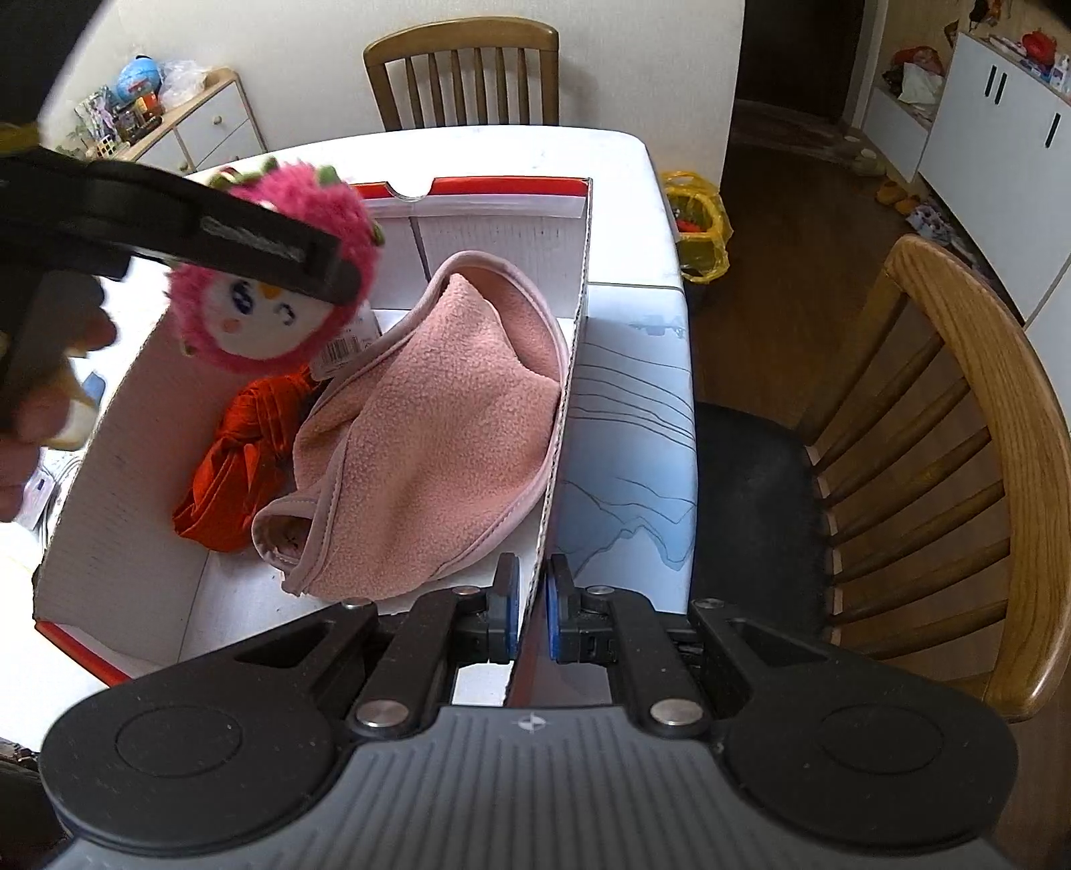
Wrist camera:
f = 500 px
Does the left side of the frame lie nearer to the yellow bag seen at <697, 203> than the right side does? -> No
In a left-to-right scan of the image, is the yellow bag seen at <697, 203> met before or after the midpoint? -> After
